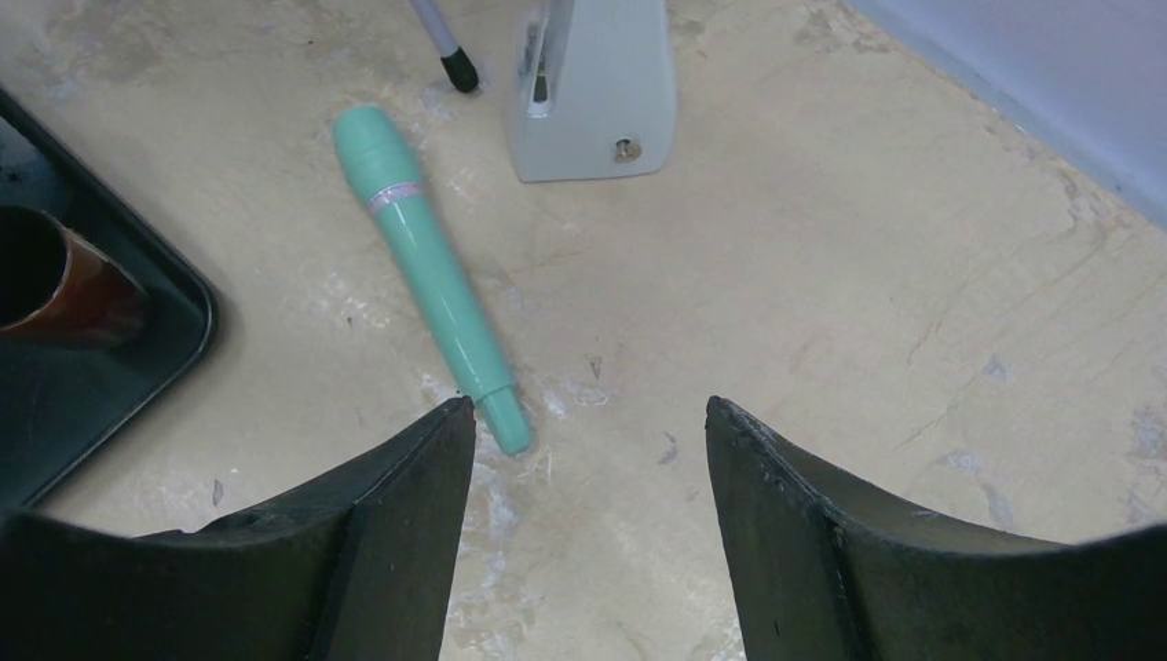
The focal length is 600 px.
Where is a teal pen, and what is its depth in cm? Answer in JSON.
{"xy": [383, 172], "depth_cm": 36.2}
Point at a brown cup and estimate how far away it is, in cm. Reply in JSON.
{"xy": [70, 296], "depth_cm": 29.4}
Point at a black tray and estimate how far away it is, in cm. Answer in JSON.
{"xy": [75, 393], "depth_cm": 35.6}
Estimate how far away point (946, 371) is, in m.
0.40
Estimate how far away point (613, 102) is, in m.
0.35
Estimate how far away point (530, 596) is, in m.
0.35
